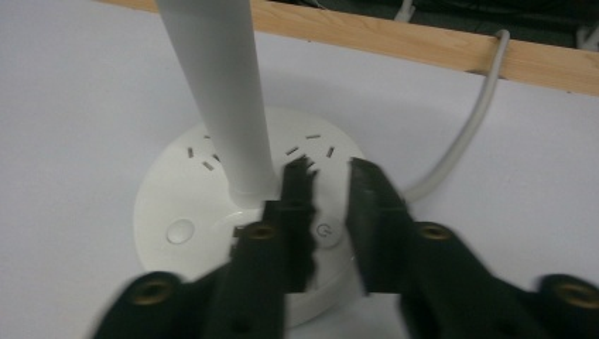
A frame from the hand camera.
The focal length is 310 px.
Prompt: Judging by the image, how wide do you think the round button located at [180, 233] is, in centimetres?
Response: 1.1

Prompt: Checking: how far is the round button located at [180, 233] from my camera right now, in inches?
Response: 5.3

